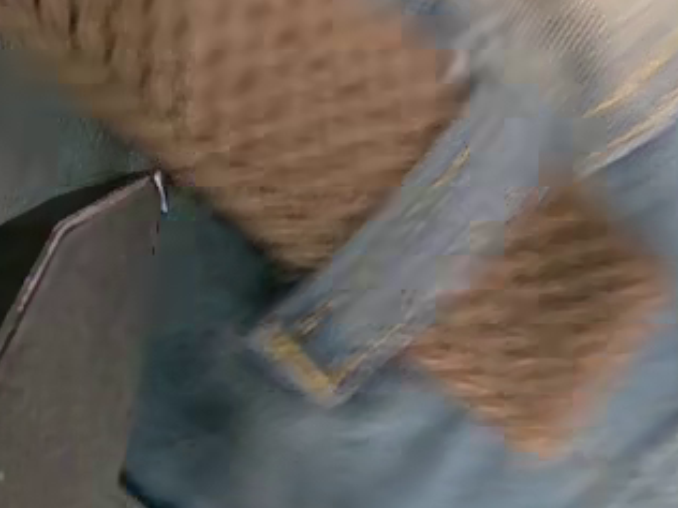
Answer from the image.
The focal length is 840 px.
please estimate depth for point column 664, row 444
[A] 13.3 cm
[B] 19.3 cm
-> A
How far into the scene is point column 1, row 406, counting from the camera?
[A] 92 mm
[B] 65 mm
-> B
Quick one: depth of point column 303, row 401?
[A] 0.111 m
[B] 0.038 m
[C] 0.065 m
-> A
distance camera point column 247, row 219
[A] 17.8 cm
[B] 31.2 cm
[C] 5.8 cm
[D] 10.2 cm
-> D
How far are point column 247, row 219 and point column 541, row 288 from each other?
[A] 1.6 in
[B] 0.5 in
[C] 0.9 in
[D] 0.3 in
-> A
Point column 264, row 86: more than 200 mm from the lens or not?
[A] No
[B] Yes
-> A
